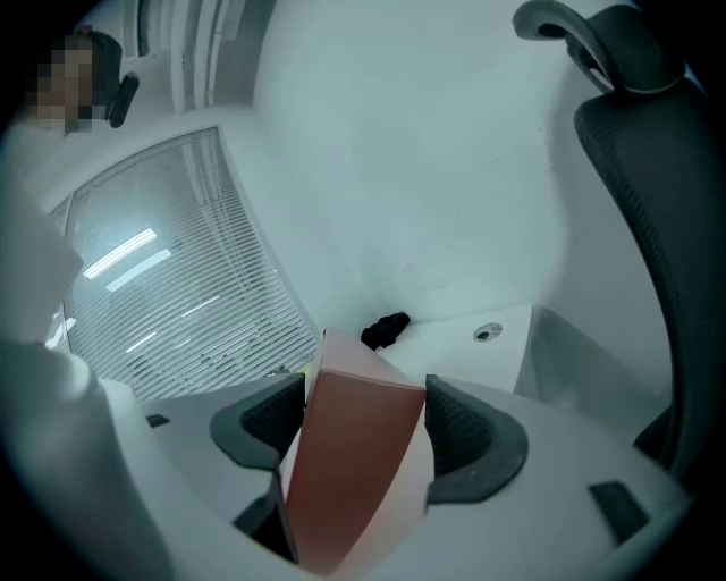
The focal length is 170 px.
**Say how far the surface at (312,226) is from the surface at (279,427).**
Best guess: 32.8 inches.

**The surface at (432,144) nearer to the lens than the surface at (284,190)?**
Yes

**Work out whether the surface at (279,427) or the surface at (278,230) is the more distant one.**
Farther: the surface at (278,230)

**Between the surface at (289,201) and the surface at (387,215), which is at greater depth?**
The surface at (289,201), it's more distant.

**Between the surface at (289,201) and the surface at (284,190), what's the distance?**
My estimate is 3.2 inches.

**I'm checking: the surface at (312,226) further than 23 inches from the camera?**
Yes

